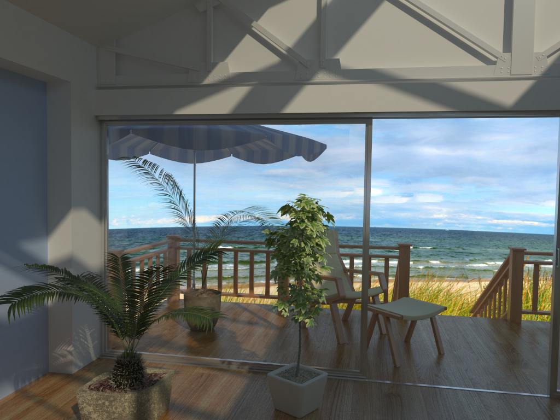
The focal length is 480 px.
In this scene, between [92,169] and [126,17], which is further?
[92,169]

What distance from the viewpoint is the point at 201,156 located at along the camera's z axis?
152 inches

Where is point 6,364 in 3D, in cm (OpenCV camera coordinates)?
(-186, 105, 329)

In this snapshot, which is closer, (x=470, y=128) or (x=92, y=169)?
(x=92, y=169)

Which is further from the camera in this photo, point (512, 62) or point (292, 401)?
point (512, 62)

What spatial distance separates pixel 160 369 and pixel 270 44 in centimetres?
247

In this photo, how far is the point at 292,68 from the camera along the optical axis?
12.1 ft

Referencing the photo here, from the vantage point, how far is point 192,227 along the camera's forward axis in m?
3.91

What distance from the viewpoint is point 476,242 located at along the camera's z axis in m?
9.68

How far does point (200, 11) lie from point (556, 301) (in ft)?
11.0

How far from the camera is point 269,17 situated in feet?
12.1

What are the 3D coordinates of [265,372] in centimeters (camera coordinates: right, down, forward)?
(-11, 127, 378)

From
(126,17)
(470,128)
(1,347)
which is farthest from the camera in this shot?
(470,128)

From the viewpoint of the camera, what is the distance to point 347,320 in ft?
12.2

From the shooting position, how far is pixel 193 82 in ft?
12.4

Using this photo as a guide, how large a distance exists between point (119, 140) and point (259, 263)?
1.53 metres

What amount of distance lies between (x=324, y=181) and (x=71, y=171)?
74.6 inches

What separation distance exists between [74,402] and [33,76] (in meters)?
2.26

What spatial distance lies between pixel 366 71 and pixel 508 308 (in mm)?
3399

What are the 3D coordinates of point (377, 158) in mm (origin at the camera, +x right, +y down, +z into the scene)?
(1998, -1052, 9982)

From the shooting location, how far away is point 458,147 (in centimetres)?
970

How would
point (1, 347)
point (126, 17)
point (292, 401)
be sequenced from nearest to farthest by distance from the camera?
point (292, 401)
point (1, 347)
point (126, 17)

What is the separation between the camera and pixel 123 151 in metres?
3.99
